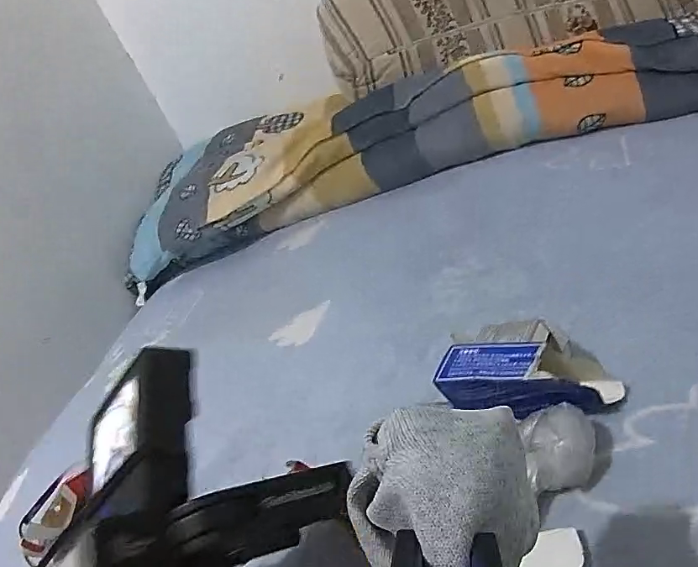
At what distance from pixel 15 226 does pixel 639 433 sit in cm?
107.2

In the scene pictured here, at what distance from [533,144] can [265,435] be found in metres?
0.605

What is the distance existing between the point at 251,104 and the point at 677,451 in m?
1.266

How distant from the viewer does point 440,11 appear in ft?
2.964

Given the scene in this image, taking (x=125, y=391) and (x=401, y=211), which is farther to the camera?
(x=401, y=211)

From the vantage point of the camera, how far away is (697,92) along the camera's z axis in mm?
615

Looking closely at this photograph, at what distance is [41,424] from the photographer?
812mm

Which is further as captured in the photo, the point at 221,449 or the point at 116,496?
the point at 221,449

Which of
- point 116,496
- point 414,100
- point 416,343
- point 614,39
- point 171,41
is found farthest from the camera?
point 171,41

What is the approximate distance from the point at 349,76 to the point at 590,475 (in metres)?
0.914

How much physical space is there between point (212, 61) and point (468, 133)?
0.788 m

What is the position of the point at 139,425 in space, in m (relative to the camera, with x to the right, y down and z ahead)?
(-0.095, 0.057, 0.210)

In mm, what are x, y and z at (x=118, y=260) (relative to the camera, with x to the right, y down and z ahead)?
(-528, -76, 1102)

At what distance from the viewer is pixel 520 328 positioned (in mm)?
330

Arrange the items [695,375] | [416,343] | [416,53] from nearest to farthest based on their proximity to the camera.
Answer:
[695,375]
[416,343]
[416,53]

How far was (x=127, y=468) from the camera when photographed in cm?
20.4

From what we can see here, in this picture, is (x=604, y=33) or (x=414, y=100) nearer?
(x=604, y=33)

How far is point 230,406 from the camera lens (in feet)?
1.683

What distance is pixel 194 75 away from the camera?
126.6 centimetres

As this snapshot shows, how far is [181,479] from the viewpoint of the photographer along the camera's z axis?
0.196m

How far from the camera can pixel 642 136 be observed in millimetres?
638

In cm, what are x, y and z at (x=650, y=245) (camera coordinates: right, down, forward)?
(26.9, -4.7, 41.4)

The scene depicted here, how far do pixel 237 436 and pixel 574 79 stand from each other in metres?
0.678
